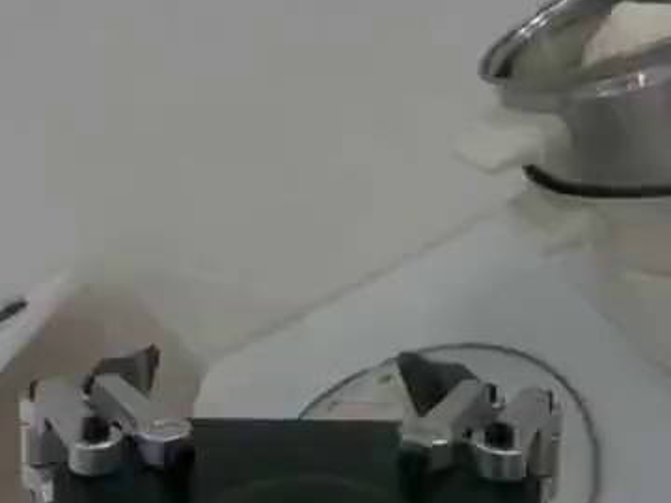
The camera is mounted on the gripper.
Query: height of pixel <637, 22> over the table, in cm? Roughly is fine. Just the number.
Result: 19
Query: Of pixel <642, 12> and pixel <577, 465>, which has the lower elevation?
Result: pixel <577, 465>
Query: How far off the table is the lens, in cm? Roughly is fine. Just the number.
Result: 33
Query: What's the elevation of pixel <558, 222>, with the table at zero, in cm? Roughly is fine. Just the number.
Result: 14
